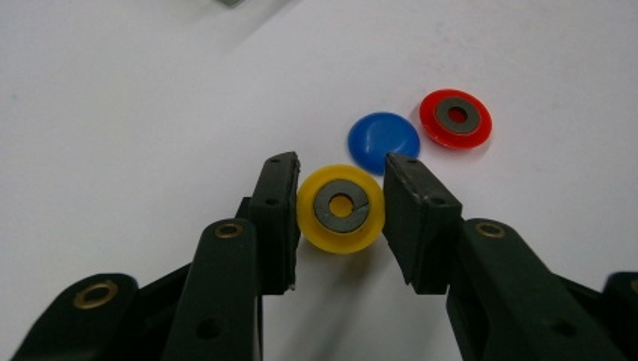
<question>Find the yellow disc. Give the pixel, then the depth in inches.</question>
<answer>342,208, 3.8 inches</answer>
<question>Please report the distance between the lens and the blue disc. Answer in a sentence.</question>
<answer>The depth is 5.1 inches.</answer>
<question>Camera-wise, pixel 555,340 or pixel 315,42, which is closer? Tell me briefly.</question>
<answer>pixel 555,340</answer>
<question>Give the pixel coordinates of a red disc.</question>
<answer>455,119</answer>
